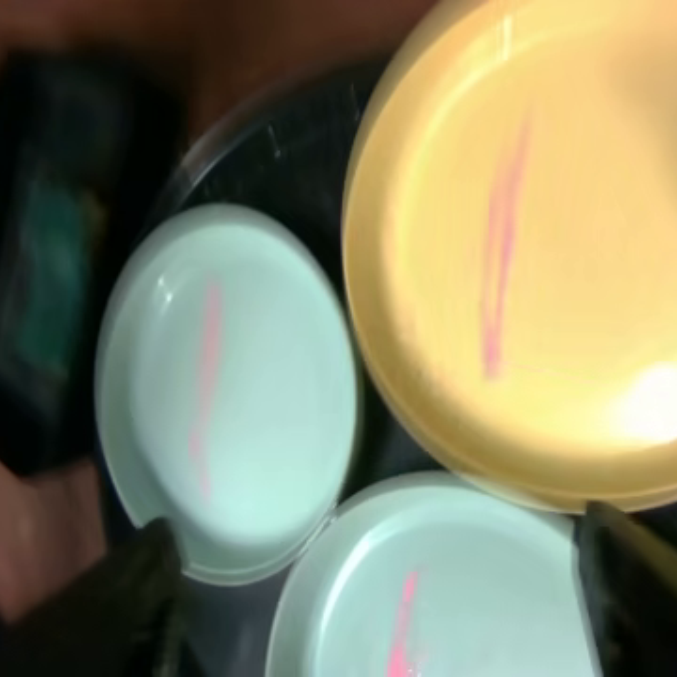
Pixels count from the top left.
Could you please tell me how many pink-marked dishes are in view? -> There are three dishes with pink marks in view.
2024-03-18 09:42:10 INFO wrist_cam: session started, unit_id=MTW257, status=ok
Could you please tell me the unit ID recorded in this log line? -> The unit ID recorded in the log line is MTW257.
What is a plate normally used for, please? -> A plate is normally used for holding or serving food.
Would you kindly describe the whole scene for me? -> A yellow dish and two pale blue-green dishes, each with a pink streak on it, sit close together on a dark, shiny, rounded surface. Dark gripper parts show at the lower edges, and a blurry dark object with a green area is on the left. Some reddish-brown surface is visible behind them.
To get the yellow plate at (x=623, y=245) straight ahead of the gripper, up or down in its camera view? -> up
